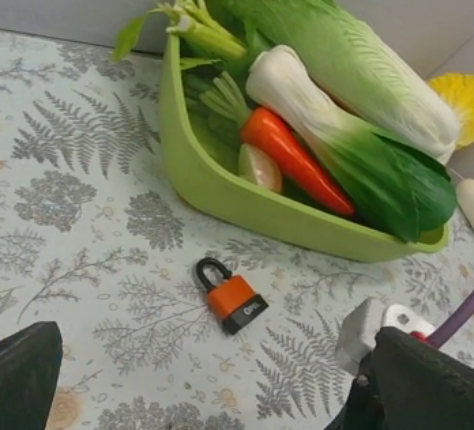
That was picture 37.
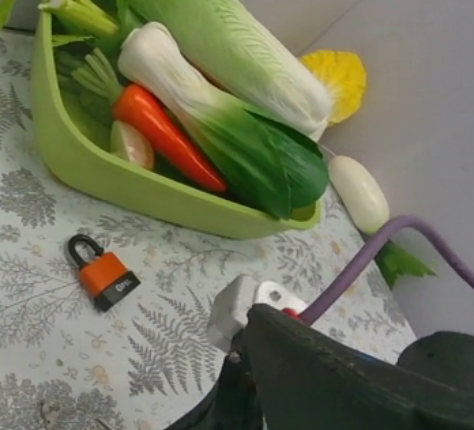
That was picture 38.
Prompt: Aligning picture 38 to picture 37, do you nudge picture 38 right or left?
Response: right

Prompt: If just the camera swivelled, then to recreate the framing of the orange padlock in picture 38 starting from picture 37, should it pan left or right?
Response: right

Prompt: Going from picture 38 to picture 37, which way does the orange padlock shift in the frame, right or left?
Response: right

